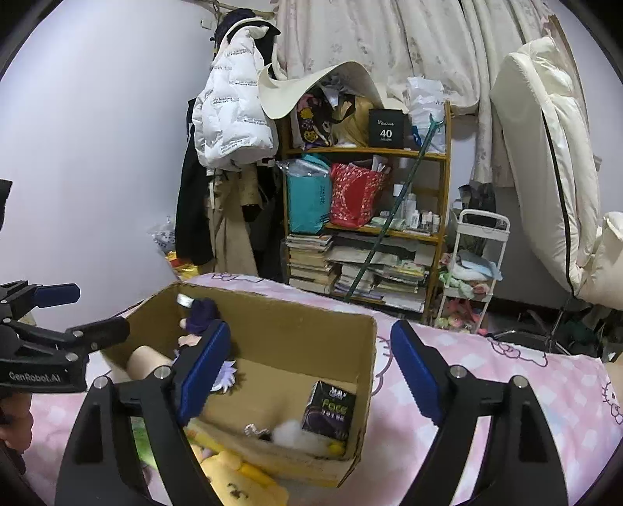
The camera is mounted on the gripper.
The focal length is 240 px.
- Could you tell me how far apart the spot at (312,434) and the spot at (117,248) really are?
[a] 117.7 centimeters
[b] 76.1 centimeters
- a
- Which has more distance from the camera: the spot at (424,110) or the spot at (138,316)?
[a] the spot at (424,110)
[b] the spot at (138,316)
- a
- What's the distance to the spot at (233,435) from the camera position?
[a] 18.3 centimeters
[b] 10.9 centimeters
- b
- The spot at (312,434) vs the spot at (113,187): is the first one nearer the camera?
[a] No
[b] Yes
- b
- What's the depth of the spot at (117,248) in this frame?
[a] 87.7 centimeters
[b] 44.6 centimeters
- a
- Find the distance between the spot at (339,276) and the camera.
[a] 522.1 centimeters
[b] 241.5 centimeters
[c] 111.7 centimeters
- c
